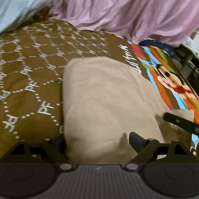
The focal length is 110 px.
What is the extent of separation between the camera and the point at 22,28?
0.41 metres

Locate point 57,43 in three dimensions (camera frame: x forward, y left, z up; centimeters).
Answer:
(39.0, 16.7, 22.3)

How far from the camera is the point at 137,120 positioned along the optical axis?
0.17 m

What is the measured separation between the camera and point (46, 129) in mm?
172

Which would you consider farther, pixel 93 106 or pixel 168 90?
pixel 168 90

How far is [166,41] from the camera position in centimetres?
110.2

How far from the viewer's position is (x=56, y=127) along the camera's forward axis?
18.1 centimetres

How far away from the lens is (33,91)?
8.40 inches

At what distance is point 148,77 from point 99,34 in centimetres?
43.2

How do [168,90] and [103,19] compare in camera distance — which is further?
[103,19]

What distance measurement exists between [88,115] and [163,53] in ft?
3.20

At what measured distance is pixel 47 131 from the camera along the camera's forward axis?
170mm

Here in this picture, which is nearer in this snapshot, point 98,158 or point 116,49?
point 98,158

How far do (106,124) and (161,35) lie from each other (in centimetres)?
138.5

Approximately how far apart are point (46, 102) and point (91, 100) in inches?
4.13

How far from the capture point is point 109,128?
0.14 meters

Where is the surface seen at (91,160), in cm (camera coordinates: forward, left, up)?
(11.2, 0.9, -6.6)
